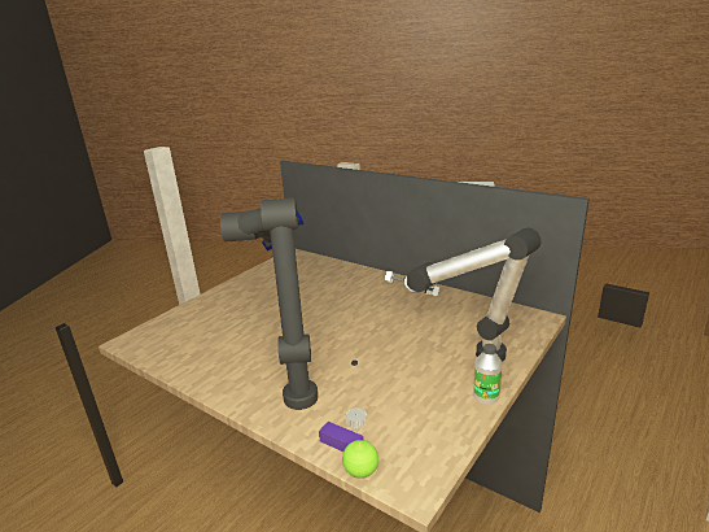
Tell me which of the spot at pixel column 511, row 457 and the block at column 337, row 436 is more distant from the lens.
Answer: the spot at pixel column 511, row 457
What's the range from the camera to the bottle at column 488, row 375?
Answer: around 1.23 m
Camera-to-spot at pixel column 572, row 456 range?
Answer: around 2.25 m
ok so the spot at pixel column 512, row 408 and the spot at pixel column 506, row 350, which one is further away from the camera in this shot
Answer: the spot at pixel column 512, row 408
Please determine how far apart the spot at pixel column 491, row 357 and the bottle at column 488, row 375 are.
Answer: around 0.05 m
